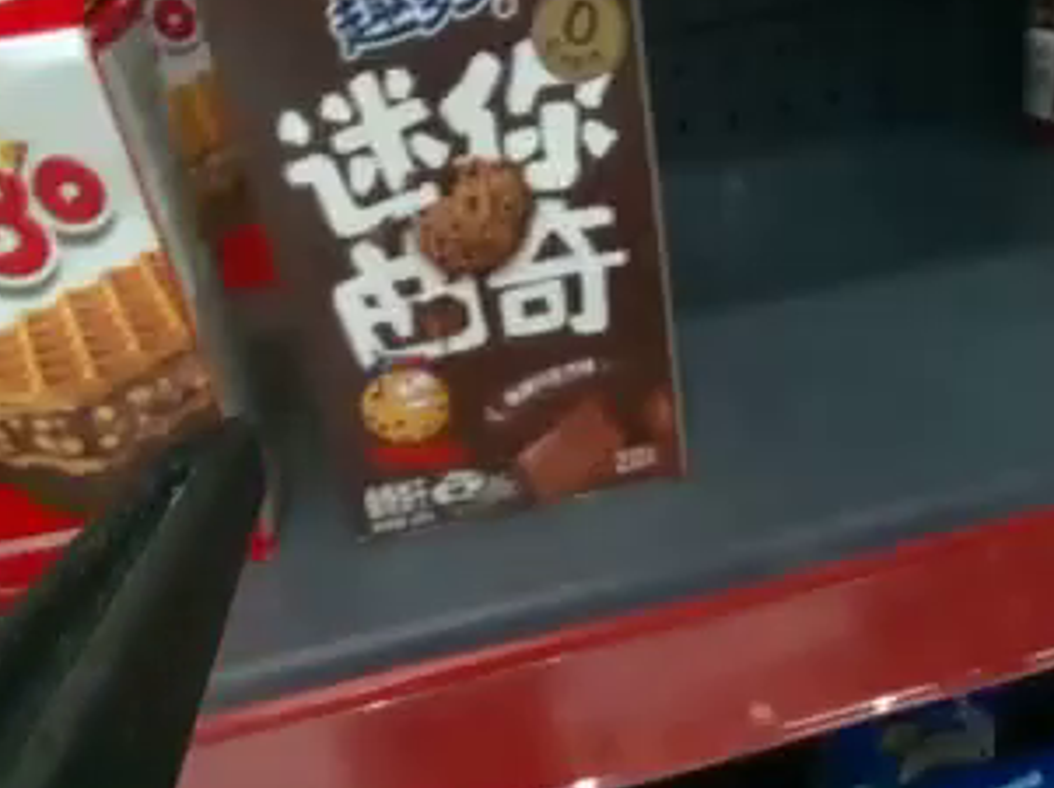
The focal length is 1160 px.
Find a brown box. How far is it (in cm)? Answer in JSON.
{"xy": [418, 12], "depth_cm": 23.8}
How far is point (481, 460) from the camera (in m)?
0.300
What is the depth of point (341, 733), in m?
0.265
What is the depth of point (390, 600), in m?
0.289
